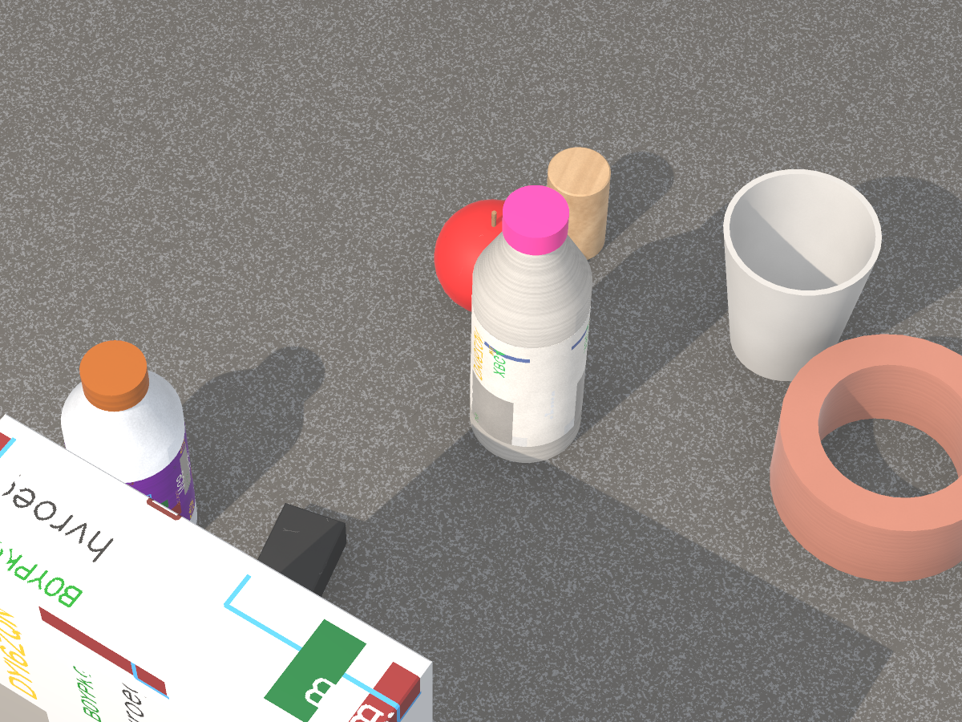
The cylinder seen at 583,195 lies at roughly 4.4ft from the camera.
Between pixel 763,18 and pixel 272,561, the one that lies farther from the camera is pixel 763,18.
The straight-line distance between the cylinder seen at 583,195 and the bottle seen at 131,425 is 0.9ft.
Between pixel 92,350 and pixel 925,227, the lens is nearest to pixel 92,350.
